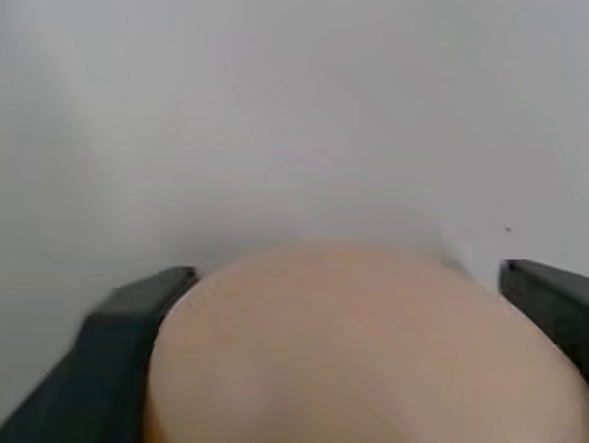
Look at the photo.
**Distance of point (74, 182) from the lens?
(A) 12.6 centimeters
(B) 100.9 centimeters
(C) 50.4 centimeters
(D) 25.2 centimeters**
A

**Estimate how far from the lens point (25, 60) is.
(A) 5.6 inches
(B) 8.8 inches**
A

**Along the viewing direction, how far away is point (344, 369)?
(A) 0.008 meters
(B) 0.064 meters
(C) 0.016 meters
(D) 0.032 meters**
B

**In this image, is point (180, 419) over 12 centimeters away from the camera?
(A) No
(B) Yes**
A

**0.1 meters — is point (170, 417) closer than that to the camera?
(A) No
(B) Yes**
B

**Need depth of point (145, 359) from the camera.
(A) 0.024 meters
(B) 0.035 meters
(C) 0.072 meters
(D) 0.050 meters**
C

